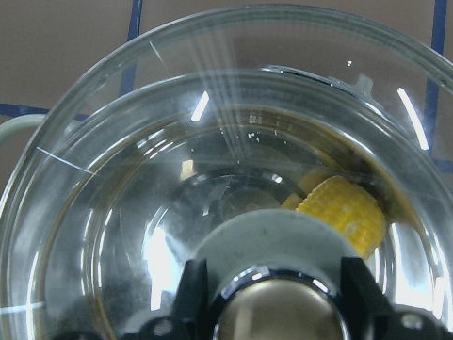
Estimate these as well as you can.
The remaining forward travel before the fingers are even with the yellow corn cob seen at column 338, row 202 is 9.6 centimetres.
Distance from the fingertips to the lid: 9.9 centimetres.
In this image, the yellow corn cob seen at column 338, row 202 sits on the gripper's right.
